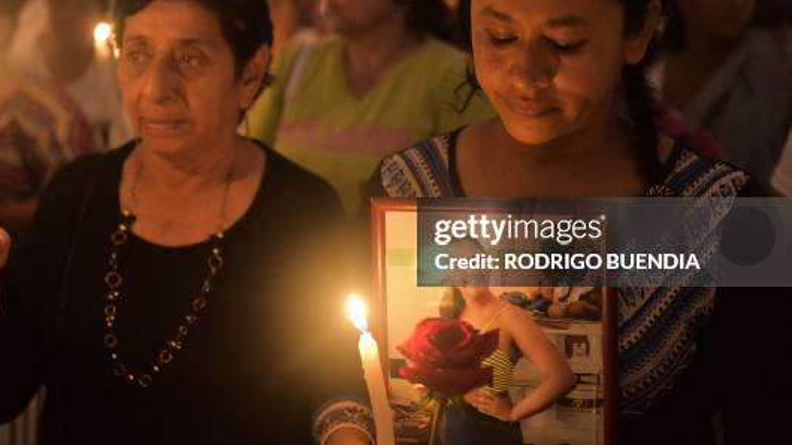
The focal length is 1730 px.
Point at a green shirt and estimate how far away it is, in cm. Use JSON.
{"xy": [363, 120], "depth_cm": 252.0}
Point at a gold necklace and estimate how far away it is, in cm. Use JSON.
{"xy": [118, 281], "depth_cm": 194.6}
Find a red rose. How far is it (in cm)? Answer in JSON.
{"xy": [447, 356], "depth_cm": 158.6}
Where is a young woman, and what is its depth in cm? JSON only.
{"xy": [371, 54], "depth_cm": 261.9}
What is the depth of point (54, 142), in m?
2.719
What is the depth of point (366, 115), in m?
2.524
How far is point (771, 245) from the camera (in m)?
1.692
